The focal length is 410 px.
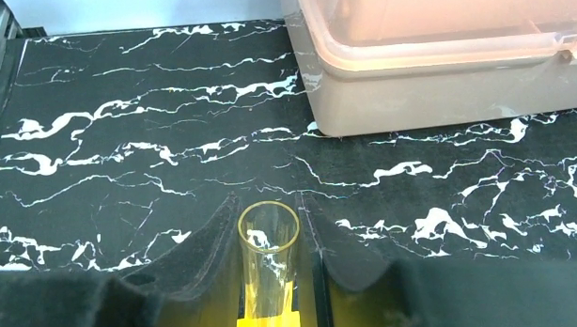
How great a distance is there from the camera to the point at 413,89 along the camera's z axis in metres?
0.306

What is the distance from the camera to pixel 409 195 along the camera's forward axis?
1.129ft

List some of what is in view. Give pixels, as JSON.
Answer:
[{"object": "glass tube", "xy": [268, 225]}]

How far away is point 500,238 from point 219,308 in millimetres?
309

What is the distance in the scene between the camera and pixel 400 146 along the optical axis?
37.0 centimetres

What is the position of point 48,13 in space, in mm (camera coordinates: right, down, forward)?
(-278, -173, 453)

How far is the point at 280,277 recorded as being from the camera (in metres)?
0.140

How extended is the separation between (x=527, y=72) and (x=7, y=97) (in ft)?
1.484

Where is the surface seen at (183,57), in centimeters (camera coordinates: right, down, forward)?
(-10.7, -10.8, 40.9)

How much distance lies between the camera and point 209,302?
0.070 meters

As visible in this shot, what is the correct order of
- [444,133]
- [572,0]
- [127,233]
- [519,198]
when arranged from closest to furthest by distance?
[572,0]
[127,233]
[519,198]
[444,133]

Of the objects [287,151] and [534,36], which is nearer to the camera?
[534,36]

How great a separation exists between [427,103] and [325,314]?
0.291m

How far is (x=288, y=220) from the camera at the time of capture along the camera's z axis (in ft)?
0.433

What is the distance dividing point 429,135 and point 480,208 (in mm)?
77

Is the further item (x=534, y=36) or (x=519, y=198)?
(x=519, y=198)

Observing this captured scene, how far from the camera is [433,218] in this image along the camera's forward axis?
335 mm

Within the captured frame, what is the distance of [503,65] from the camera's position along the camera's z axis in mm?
291
